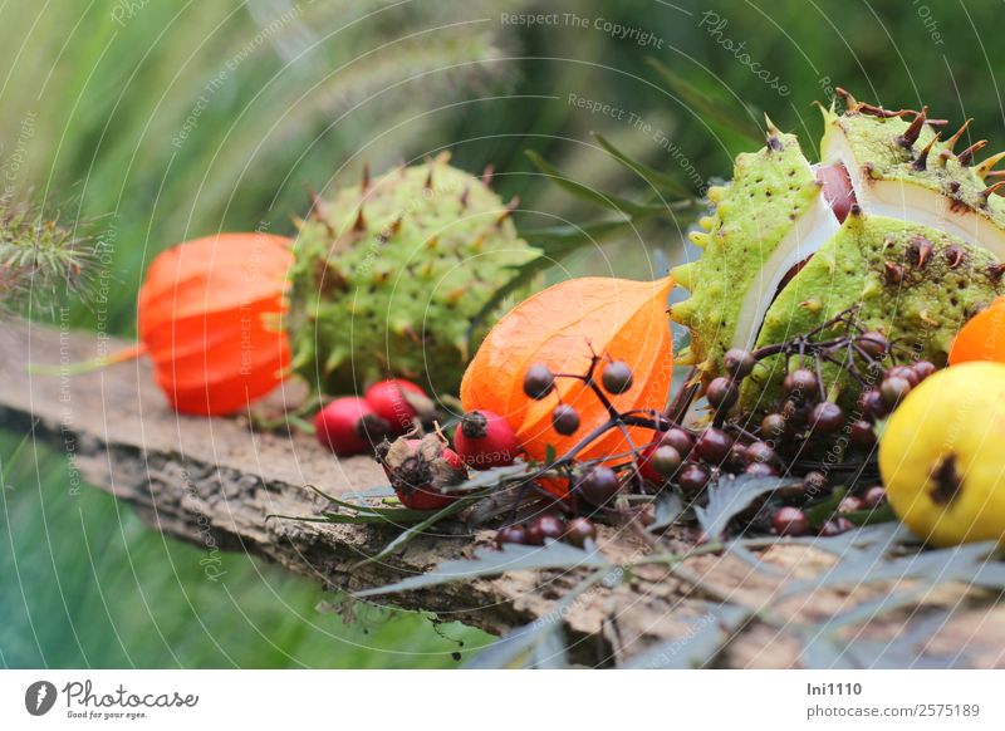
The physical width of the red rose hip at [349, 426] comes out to 1.6 cm.
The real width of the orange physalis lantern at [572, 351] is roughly 4.3 cm.
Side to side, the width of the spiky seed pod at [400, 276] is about 5.9 cm.
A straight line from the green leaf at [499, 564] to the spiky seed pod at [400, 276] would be 10.3 cm long.
